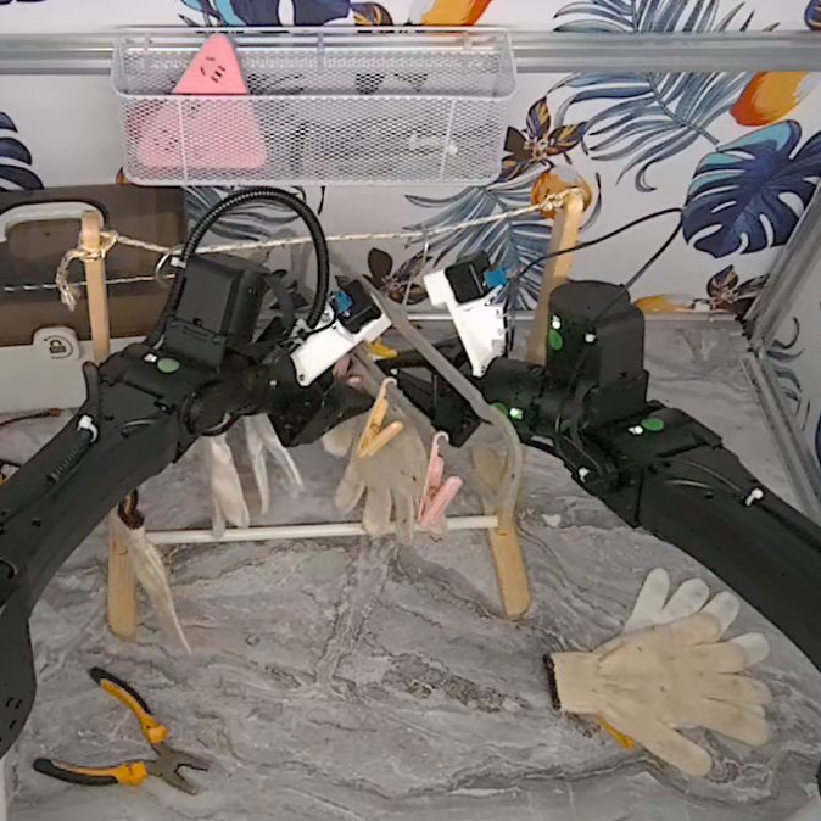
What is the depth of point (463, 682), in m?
0.924
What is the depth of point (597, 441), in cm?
64.1
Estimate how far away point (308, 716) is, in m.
0.895
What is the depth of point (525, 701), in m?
0.909
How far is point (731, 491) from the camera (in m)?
0.576
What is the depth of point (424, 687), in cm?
91.6
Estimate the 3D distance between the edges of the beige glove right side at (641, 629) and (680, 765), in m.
0.131
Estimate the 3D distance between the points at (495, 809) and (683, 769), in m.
0.189
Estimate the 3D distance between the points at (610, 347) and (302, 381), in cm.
24.8
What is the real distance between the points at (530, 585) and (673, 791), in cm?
23.5
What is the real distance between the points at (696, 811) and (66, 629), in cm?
63.7
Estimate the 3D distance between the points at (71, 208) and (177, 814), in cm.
66.3
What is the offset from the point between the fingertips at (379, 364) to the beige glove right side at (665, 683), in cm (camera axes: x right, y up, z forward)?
29.5, -31.1, 9.6
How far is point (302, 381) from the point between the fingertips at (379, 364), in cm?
8.5
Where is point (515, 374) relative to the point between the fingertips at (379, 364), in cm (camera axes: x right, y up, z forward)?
9.9, -1.3, -8.7
